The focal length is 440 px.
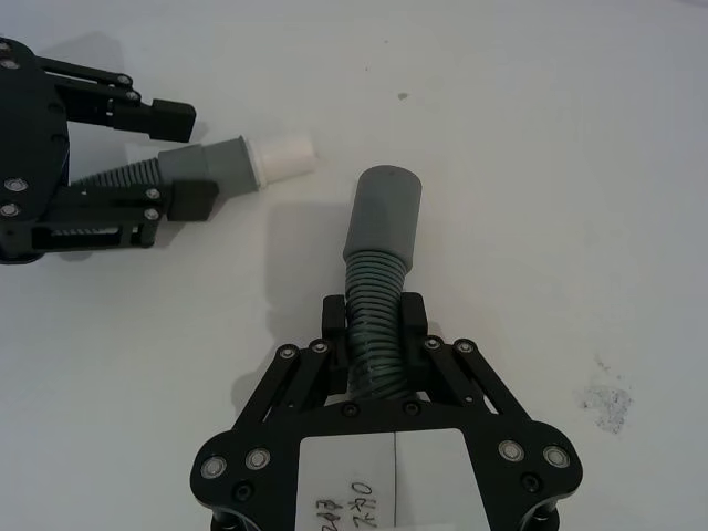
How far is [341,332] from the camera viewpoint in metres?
0.16

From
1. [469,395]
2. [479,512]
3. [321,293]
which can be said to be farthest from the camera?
[321,293]

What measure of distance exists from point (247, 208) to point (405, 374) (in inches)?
4.18

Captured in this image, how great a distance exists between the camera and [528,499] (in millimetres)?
94

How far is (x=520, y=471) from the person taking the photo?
9.9 cm

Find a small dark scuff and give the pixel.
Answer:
(605, 405)

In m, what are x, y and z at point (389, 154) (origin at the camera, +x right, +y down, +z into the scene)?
(0.019, -0.055, 0.215)

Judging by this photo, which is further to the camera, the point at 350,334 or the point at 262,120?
the point at 262,120

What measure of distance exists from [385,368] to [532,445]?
5.7cm

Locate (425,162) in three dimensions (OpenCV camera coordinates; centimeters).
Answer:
(3.6, -5.1, 21.4)

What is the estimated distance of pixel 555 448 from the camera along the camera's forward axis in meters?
0.11

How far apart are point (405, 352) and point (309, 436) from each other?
53 mm

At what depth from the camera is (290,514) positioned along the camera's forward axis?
3.66 inches

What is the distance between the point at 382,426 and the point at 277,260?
100 millimetres

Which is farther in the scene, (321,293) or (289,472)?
(321,293)

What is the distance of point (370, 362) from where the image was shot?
0.503ft

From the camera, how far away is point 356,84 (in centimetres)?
22.4

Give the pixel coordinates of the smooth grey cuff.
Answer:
[385,210]

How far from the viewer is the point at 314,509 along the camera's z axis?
0.10 metres
